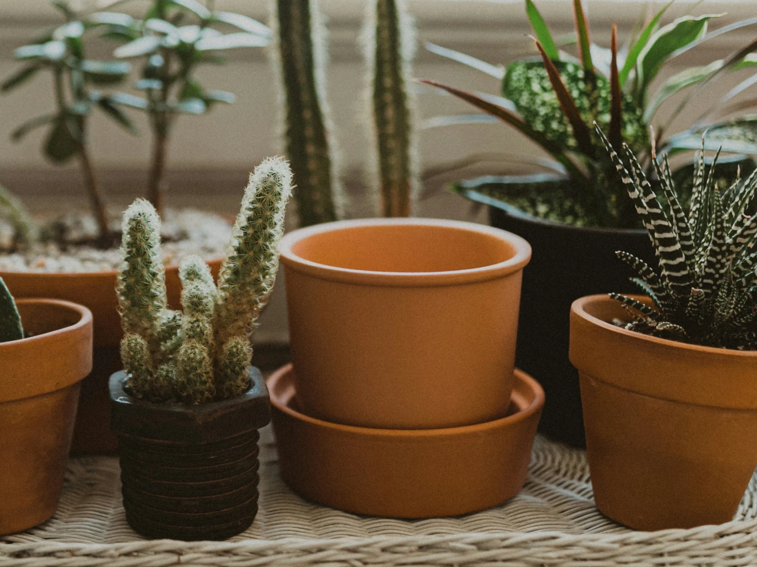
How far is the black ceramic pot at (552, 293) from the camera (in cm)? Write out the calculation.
Endpoints: (491, 176), (583, 446)
Physical span ≈ 22.9 cm
Span in pixels = √((583 - 491)² + (446 - 176)²) = 285 px
Focal length ≈ 880 px
Distance from the camera = focal length · physical span / span in pixels = 880 · 22.9 / 285 = 70.7 cm
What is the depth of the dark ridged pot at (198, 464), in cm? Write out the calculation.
Endpoints: (251, 367), (250, 524)
Physical span ≈ 10.1 cm
Span in pixels = √((251 - 250)² + (524 - 367)²) = 157 px
Distance from the camera = focal length · physical span / span in pixels = 880 · 10.1 / 157 = 56.6 cm
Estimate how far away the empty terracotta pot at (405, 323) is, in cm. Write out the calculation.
Endpoints: (280, 256), (531, 256)
Physical span ≈ 17.2 cm
Span in pixels = 531 - 280 = 251 px
Distance from the camera = focal length · physical span / span in pixels = 880 · 17.2 / 251 = 60.3 cm
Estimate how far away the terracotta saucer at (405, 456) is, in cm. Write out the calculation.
Endpoints: (272, 425), (536, 432)
Physical span ≈ 18.3 cm
Span in pixels = √((536 - 272)² + (432 - 425)²) = 264 px
Distance from the camera = focal length · physical span / span in pixels = 880 · 18.3 / 264 = 61.0 cm
